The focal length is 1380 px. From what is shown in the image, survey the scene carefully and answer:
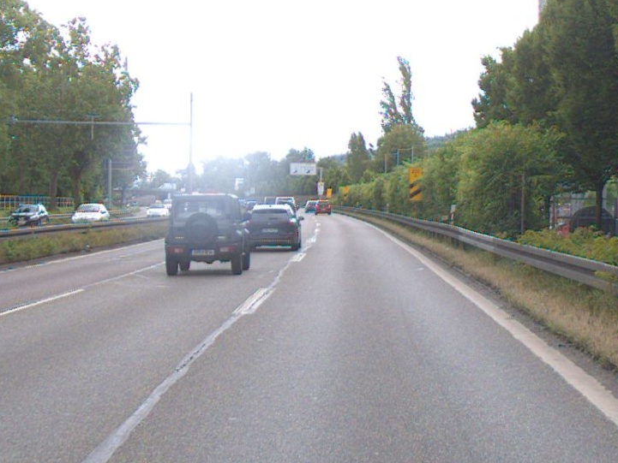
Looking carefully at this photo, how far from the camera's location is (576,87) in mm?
43721

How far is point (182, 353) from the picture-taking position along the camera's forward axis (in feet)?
46.5

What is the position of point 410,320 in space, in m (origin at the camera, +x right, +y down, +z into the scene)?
(1.30, 1.08, 17.64)

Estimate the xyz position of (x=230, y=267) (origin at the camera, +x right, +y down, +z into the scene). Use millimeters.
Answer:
(-1627, 706, 28963)

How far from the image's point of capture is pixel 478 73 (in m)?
70.9

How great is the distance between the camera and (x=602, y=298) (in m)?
15.8

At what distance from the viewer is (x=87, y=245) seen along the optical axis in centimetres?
4619

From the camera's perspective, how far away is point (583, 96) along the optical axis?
42832 mm

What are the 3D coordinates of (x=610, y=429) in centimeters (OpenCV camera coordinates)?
(203, 127, 927)

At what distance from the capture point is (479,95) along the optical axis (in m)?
70.9

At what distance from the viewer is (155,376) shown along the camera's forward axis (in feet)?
40.1

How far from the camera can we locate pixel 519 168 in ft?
104
